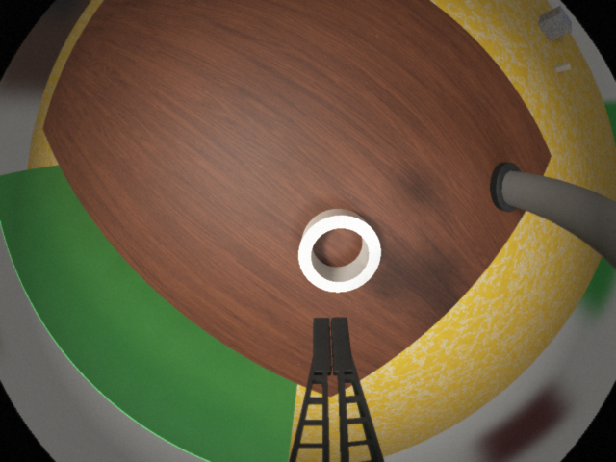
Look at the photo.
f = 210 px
* **the surface at column 192, row 186 distance from lens:** 30.1 centimetres
* **the surface at column 421, row 48 depth (from camera):** 21.6 centimetres
* **the surface at column 119, row 341 depth estimate:** 33.0 centimetres
* **the surface at column 361, row 209 distance from lens:** 29.7 centimetres
* **the surface at column 488, row 126-to-surface at column 123, row 216 depth gap:** 8.3 centimetres
* **the surface at column 249, row 234 distance from lens:** 31.7 centimetres
* **the surface at column 192, row 186 ↔ the surface at column 488, row 126 distance:** 50.9 centimetres
